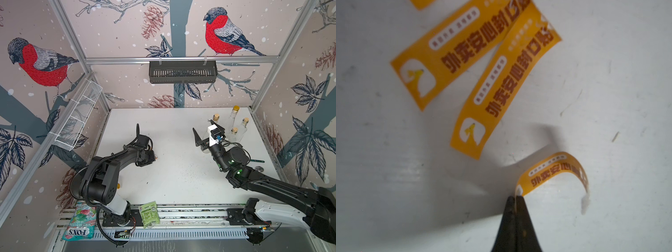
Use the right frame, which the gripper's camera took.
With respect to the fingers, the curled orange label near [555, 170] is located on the right.
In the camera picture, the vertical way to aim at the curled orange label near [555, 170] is up.
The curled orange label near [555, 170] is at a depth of 4 inches.
